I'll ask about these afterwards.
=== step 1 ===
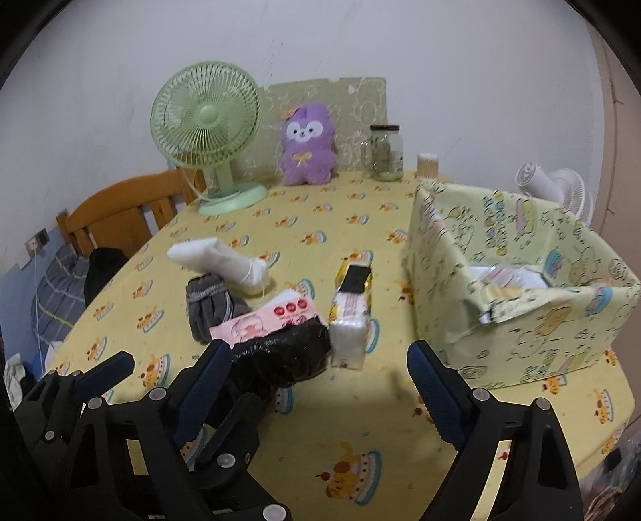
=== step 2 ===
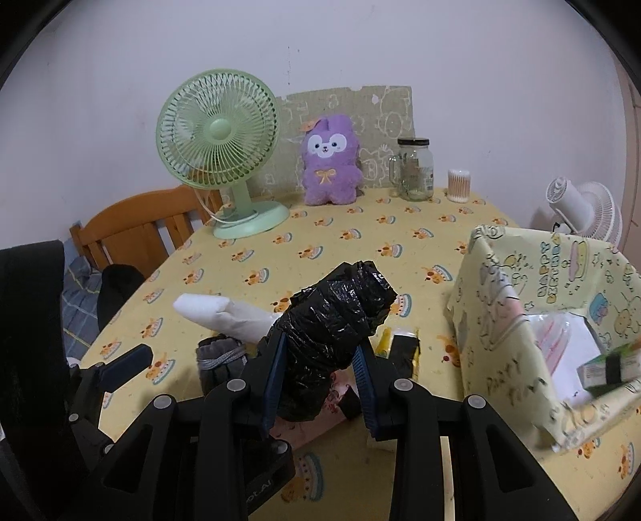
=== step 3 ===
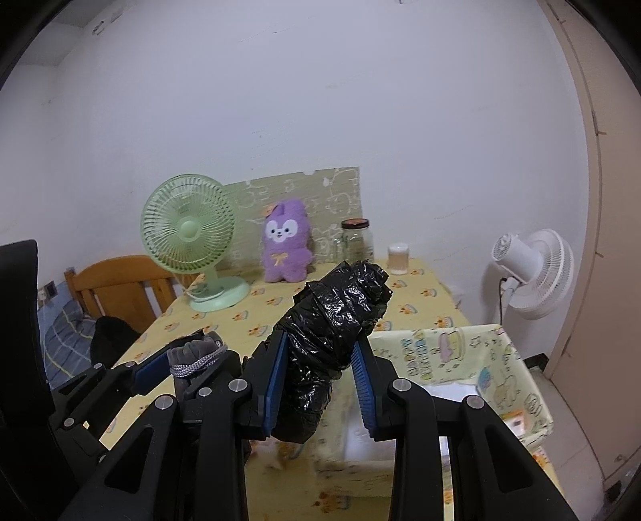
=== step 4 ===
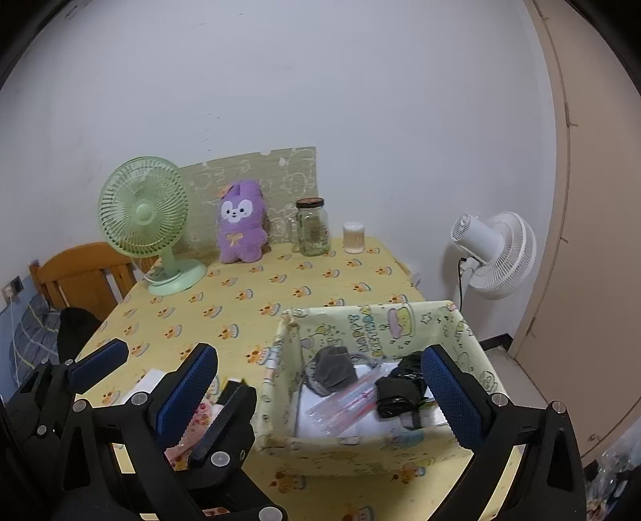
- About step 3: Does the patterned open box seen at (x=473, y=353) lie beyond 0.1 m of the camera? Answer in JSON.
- {"result": true}
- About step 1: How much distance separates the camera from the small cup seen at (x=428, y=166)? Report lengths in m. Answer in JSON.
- {"result_m": 0.519}
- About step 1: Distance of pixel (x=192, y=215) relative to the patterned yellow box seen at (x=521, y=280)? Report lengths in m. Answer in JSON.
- {"result_m": 0.624}
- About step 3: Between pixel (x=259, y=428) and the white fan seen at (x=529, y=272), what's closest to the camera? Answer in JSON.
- {"result": "pixel (x=259, y=428)"}
